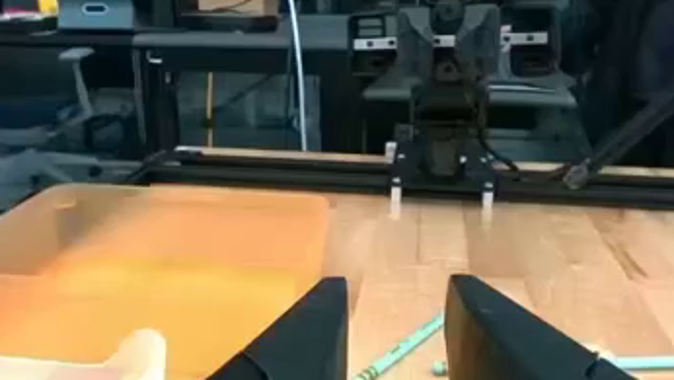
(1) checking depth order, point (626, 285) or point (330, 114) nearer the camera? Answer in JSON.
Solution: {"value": "point (626, 285)"}
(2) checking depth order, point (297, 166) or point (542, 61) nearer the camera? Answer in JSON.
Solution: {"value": "point (542, 61)"}
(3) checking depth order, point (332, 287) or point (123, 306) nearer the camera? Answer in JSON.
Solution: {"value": "point (332, 287)"}
